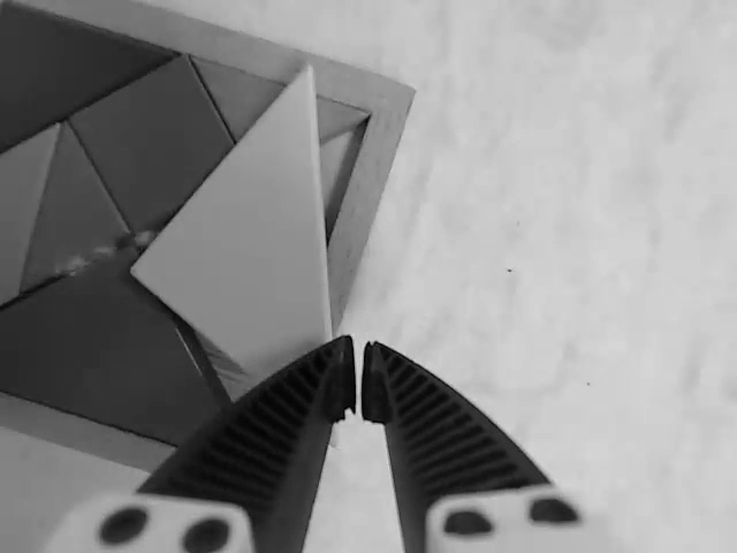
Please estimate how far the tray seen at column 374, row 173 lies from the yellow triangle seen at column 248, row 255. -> roughly 4.0 centimeters
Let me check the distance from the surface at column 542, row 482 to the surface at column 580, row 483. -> roughly 9.0 centimeters
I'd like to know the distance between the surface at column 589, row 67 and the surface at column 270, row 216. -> roughly 10.0 centimeters
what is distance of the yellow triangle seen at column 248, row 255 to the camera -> roughly 13.7 centimeters
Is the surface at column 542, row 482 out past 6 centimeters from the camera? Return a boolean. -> true
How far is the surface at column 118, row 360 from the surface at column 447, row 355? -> roughly 9.2 centimeters
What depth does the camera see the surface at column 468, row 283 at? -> roughly 15.5 centimeters
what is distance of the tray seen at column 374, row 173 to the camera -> roughly 14.1 centimeters
